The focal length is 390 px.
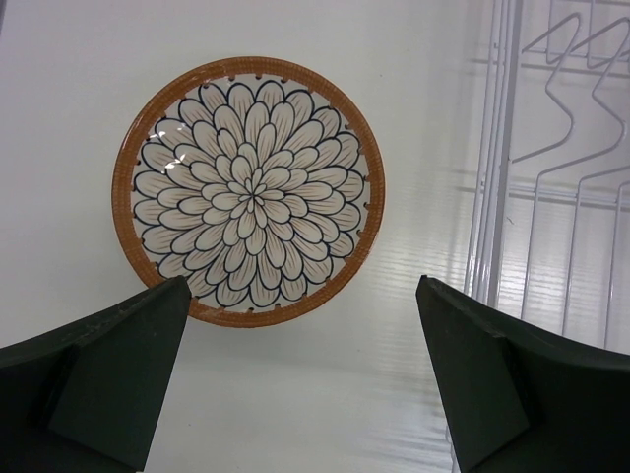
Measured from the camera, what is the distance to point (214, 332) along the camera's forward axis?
0.311 m

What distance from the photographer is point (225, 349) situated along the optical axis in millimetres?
309

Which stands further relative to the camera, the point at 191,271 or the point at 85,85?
the point at 85,85

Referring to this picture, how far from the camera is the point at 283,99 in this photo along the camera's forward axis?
0.306 meters

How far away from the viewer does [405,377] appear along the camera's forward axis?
299 mm

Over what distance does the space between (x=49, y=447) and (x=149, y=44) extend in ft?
1.155

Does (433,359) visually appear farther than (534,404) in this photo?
Yes

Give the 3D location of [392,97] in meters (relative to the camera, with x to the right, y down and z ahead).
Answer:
(0.062, -0.117, 0.322)

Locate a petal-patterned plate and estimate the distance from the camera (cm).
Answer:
(248, 192), 31.3 cm

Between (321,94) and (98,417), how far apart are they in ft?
0.857

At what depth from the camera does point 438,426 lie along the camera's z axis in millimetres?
295

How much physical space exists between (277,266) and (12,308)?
0.229m

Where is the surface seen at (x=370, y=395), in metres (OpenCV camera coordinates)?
(0.041, 0.124, 0.300)

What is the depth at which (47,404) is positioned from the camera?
7.2cm

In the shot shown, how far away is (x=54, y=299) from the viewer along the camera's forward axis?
0.321 m

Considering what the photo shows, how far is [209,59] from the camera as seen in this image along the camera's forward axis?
0.334 meters

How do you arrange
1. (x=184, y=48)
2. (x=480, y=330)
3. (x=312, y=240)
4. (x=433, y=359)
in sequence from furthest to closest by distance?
(x=184, y=48) > (x=312, y=240) > (x=433, y=359) > (x=480, y=330)

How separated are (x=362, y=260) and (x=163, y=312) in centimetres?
17.3
